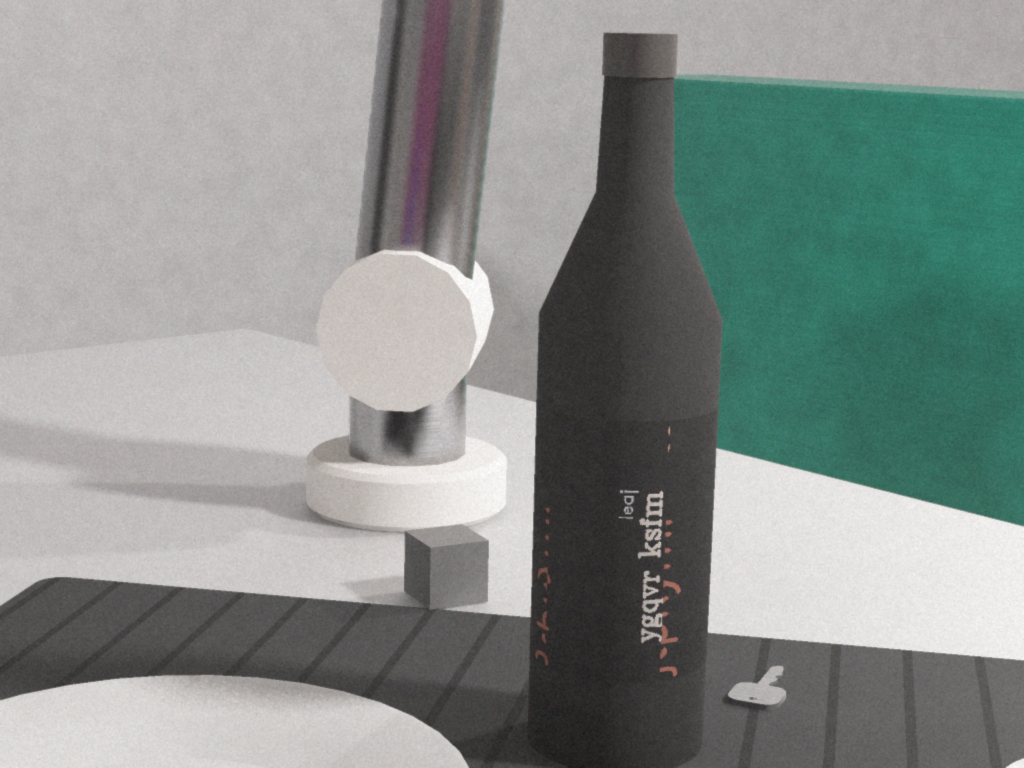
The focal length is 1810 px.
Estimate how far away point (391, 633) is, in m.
0.911
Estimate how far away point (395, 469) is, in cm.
109.9
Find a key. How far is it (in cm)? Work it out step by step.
Position in the image: (760, 692)
Opposite edges: (728, 693), (778, 687)
Size in the image = √((778 - 728)² + (693 - 687)²) = 50 px
Actual size ≈ 2.5 cm
Depth = focal length · actual size / size in the image = 1810 · 2.5 / 50 = 90.5 cm
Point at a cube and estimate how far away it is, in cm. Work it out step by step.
Position in the image: (446, 566)
Opposite edges: (404, 567), (488, 567)
Size in the image = 488 - 404 = 84 px
Actual size ≈ 4.6 cm
Depth = focal length · actual size / size in the image = 1810 · 4.6 / 84 = 99.1 cm
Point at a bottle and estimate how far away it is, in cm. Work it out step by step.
Position in the image: (625, 450)
Opposite edges: (536, 398), (718, 403)
Size in the image = √((718 - 536)² + (403 - 398)²) = 182 px
Actual size ≈ 7.4 cm
Depth = focal length · actual size / size in the image = 1810 · 7.4 / 182 = 73.6 cm
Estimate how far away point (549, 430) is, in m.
0.738
